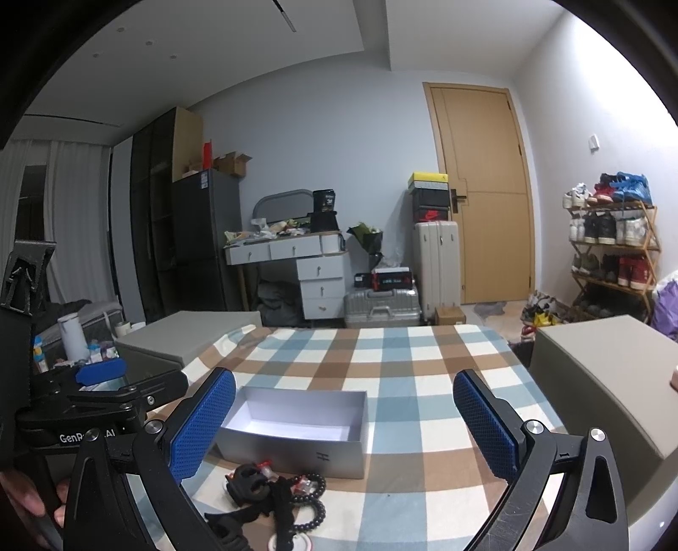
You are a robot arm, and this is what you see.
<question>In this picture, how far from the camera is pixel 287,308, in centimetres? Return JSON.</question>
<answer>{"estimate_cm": 210}</answer>
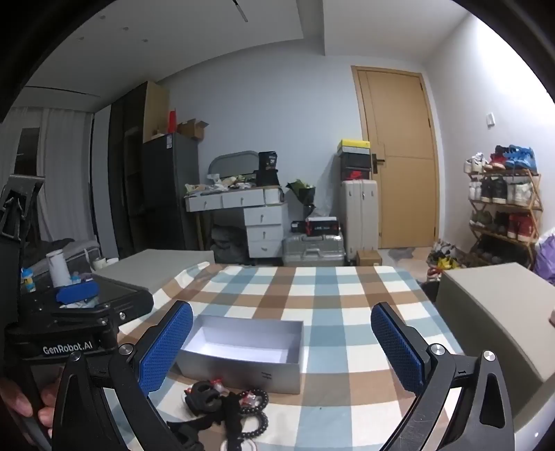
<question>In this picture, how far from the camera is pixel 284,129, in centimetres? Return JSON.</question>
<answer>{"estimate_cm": 206}</answer>
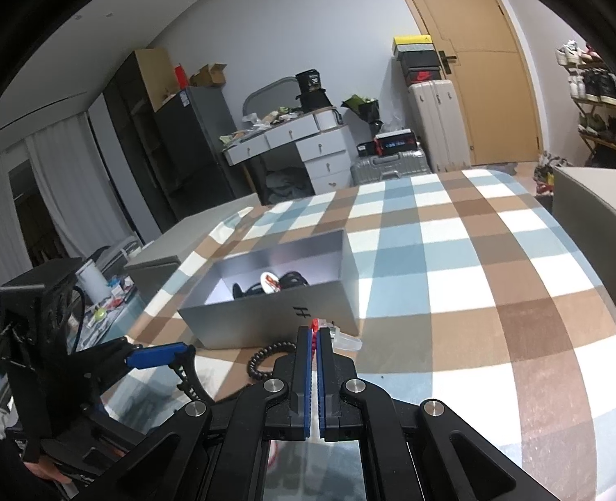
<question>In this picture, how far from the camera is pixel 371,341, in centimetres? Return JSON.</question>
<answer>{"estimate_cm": 20}</answer>
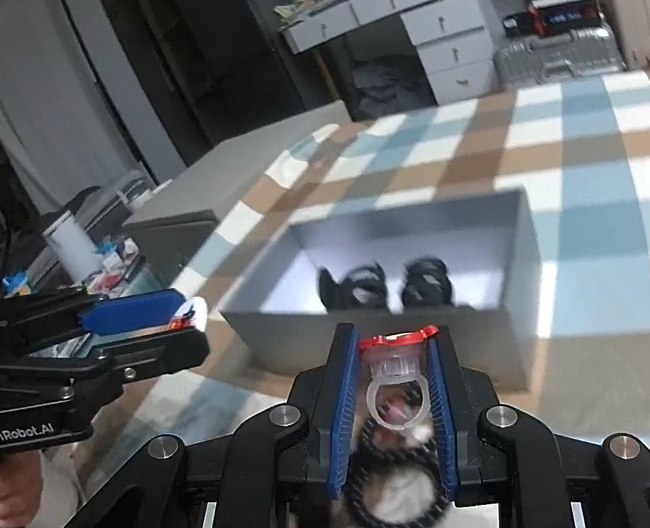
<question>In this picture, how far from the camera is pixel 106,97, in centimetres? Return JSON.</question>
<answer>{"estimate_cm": 275}</answer>
